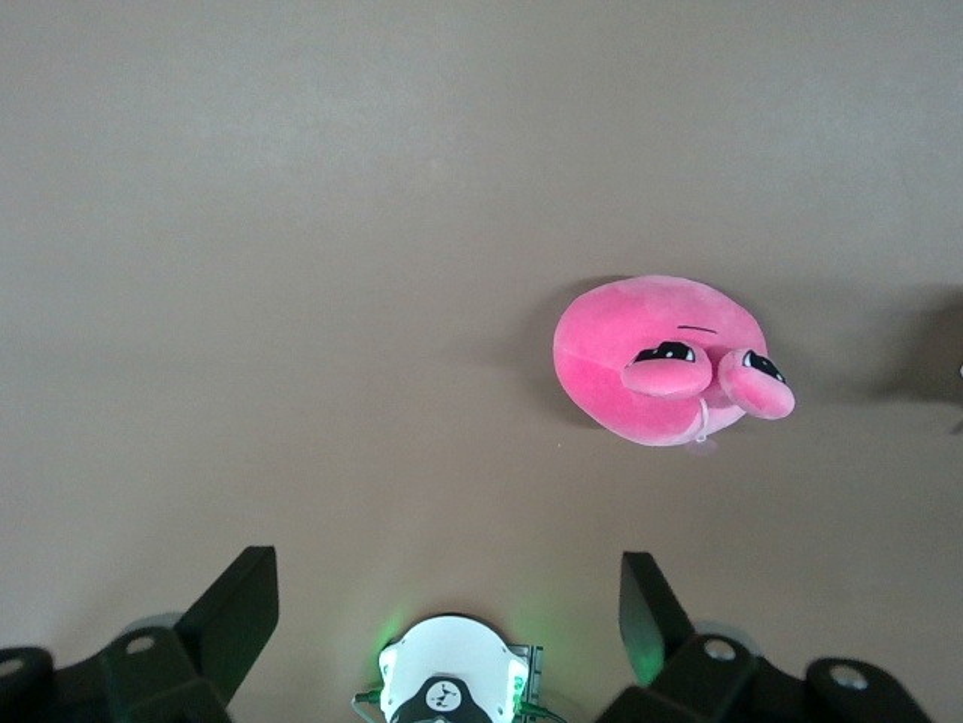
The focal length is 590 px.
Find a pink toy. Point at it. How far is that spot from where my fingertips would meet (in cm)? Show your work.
Where the fingertips would meet: at (449, 588), depth ≈ 16.4 cm
Pink toy: at (659, 357), depth ≈ 43.2 cm
Ahead = object depth - fingertip depth = 43.2 - 16.4 = 26.8 cm
Right of the fingertips ≈ 13.9 cm
Down from the fingertips ≈ -7.0 cm
Distance = √(ahead² + right² + down²) = √(26.8² + 13.9² + (-7.0)²) = 31.0 cm
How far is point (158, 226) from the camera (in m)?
0.612
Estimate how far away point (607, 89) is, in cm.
54.1
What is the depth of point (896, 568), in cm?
65.8
